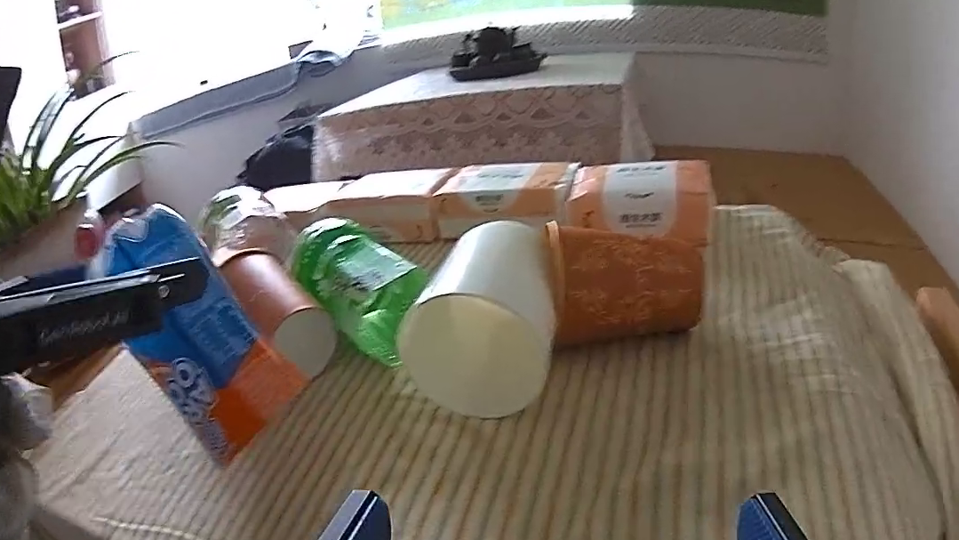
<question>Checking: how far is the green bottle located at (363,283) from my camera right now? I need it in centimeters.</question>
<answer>I'd say 29.8 centimeters.</answer>
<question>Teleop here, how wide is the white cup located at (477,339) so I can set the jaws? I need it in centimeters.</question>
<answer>Just about 6.8 centimeters.</answer>
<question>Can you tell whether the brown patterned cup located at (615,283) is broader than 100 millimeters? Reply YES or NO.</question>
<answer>NO</answer>
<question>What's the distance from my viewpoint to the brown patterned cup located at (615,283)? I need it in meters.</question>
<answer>0.290 meters from the camera.</answer>
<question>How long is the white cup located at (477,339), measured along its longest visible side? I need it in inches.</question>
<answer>Probably 4.3 inches.</answer>
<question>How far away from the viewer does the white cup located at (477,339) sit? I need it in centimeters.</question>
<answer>Somewhere near 25.4 centimeters.</answer>
